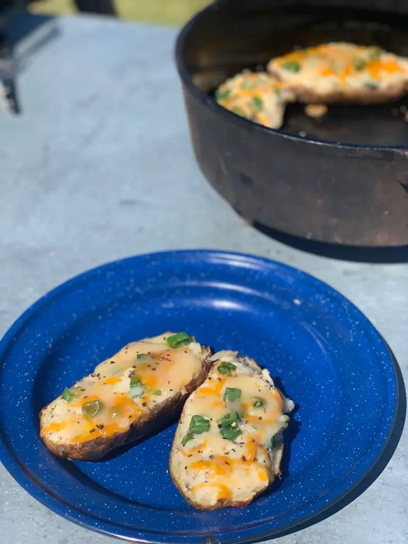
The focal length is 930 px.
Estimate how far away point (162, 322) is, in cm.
68.8
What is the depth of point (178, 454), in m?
0.560
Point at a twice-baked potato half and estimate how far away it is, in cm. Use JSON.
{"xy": [125, 396], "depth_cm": 58.4}
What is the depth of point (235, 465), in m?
0.542
